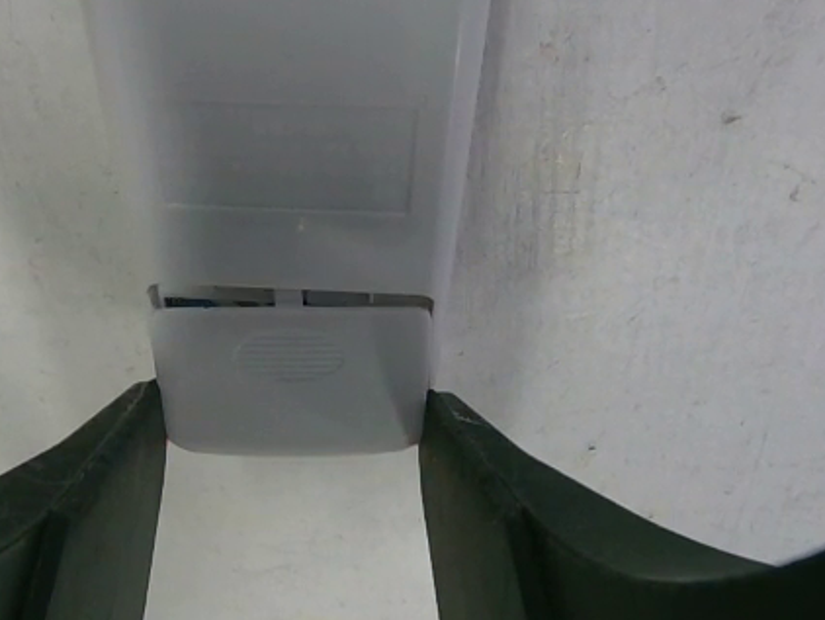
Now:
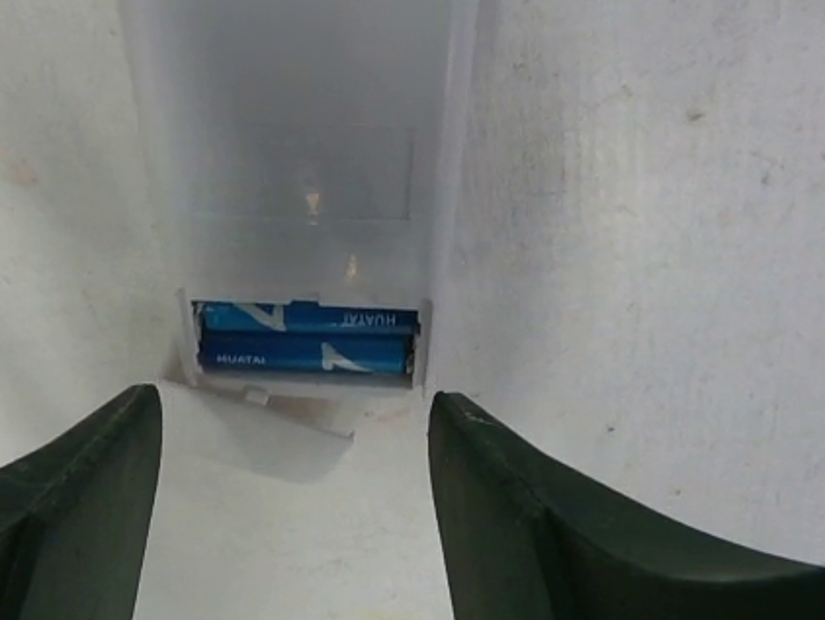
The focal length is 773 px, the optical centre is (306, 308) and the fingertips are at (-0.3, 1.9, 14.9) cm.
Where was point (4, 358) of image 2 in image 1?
out of view
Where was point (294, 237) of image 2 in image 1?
[277, 229]
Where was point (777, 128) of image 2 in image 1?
[815, 139]
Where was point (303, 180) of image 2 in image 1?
[289, 168]
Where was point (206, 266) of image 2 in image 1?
[179, 260]
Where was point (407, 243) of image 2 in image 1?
[405, 236]
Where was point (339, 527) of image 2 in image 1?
[291, 532]
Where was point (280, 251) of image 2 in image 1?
[262, 244]
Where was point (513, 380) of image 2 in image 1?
[496, 390]
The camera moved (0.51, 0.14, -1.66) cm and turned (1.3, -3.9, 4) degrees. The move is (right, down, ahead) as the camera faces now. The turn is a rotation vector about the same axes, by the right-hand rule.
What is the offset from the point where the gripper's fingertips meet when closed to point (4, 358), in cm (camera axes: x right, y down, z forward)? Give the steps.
Same point in image 1: out of view, so can't triangulate
Depth by eye ~ 19.1 cm
Right of the camera = (x - centre x) * depth / focal length = (4 - 306) * 19.1 / 773 = -7.5 cm
Down from the camera = (y - centre y) * depth / focal length = (358 - 308) * 19.1 / 773 = 1.2 cm
Offset = (right, down, depth) - fingertips = (-7.5, 1.2, 19.1) - (-0.3, 1.9, 14.9) = (-7.2, -0.7, 4.2) cm
Between the fingers? no
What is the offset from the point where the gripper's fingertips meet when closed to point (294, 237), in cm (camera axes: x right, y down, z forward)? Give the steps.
Same point in image 1: (277, 229)
Lens distortion: small
Corrected for the turn = (277, 229) rotated by (-1.3, 3.9, -4) degrees = (325, 247)
Shift in x = 325 - 294 = 31 px
Pixels from centre = 325 - 306 = 19 px
Depth = (focal length * move right - pixels from centre * move ahead) / shift = (773 * 0.51 - 19 * (-1.66)) / 31 = (394.23 - (-31.54)) / 31 = 425.77 / 31 = 13.7 cm
Right of the camera = (x - centre x) * depth / focal length = (294 - 306) * 13.7 / 773 = -0.2 cm
Down from the camera = (y - centre y) * depth / focal length = (237 - 308) * 13.7 / 773 = -1.3 cm
Offset = (right, down, depth) - fingertips = (-0.2, -1.3, 13.7) - (-0.3, 1.9, 14.9) = (0.1, -3.2, -1.2) cm
Between the fingers? no
